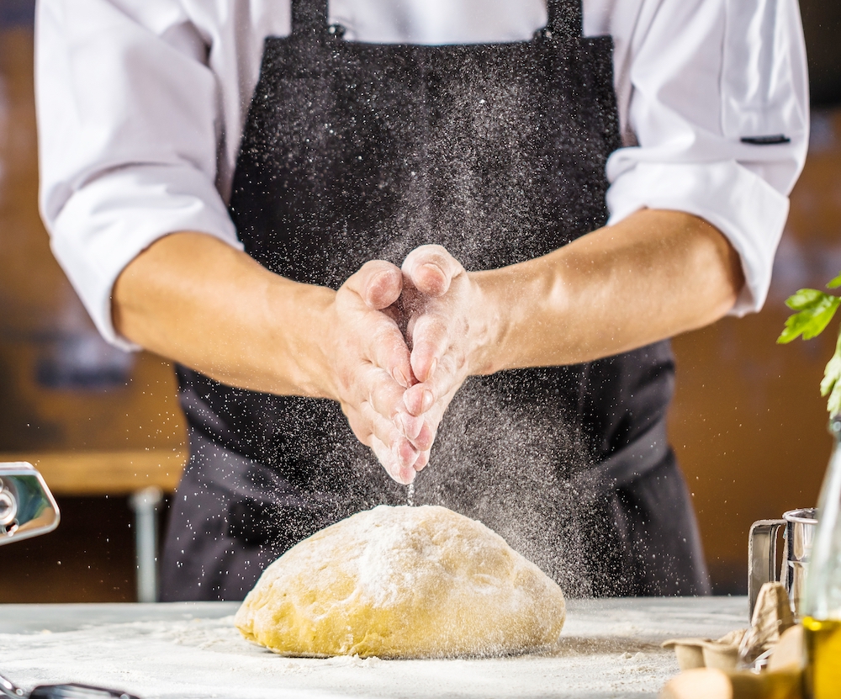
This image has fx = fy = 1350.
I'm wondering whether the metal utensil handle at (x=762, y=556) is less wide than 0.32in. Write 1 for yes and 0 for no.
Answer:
0
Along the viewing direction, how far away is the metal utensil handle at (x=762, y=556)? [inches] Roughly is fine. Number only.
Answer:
36
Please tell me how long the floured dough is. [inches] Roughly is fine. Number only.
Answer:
8
